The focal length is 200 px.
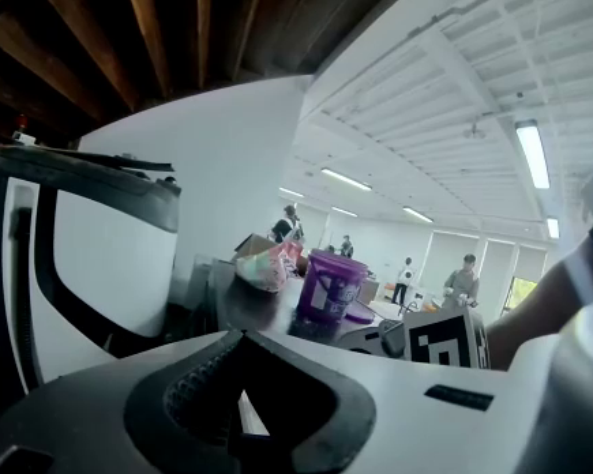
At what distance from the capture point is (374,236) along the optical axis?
5760 millimetres

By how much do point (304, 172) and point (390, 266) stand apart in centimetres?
330.0

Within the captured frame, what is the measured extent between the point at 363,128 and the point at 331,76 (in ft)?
4.281

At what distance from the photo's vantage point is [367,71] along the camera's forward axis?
1.360 meters

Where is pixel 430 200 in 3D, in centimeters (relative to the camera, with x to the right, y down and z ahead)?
(300.8, -76.0, 444.4)

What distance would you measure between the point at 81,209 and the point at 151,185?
0.578 feet

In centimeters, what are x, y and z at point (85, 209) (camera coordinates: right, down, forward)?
(-37.0, -4.8, 24.3)

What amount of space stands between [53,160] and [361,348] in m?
0.605

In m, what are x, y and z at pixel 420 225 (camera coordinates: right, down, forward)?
(3.266, -0.275, 5.319)

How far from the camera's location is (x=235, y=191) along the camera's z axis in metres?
1.605

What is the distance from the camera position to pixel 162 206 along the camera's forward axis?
39.3cm

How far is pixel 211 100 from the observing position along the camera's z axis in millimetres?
1351

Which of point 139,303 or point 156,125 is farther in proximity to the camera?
point 156,125

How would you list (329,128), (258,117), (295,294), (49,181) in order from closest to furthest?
(49,181), (295,294), (258,117), (329,128)

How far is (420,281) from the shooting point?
5013 millimetres

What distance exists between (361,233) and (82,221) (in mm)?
5984

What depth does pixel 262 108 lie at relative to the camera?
1.562 meters

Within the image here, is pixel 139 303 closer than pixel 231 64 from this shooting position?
Yes

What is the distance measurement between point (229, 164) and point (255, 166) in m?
0.223

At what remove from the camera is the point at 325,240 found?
5734 millimetres

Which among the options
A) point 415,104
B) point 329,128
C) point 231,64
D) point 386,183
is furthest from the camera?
point 386,183

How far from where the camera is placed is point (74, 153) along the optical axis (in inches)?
11.47
